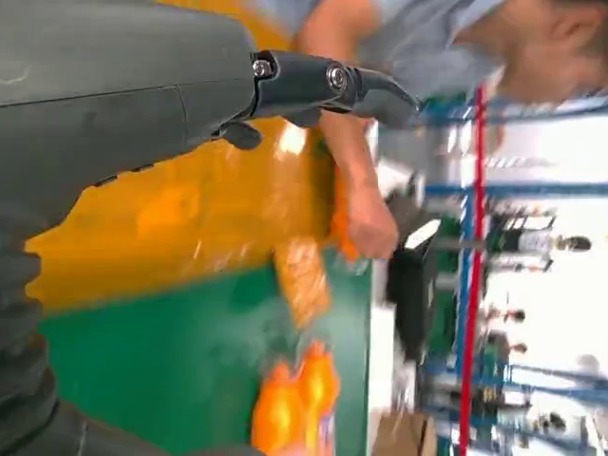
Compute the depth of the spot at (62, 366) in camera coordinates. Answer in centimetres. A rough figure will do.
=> approx. 32 cm
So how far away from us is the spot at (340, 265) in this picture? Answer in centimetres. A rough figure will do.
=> approx. 79 cm
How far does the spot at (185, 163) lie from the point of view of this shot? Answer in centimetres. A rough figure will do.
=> approx. 43 cm
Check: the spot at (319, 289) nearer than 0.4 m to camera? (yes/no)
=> no
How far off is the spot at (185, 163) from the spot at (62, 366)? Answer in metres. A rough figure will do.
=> approx. 0.21 m
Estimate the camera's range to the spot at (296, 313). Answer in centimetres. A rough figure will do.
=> approx. 63 cm
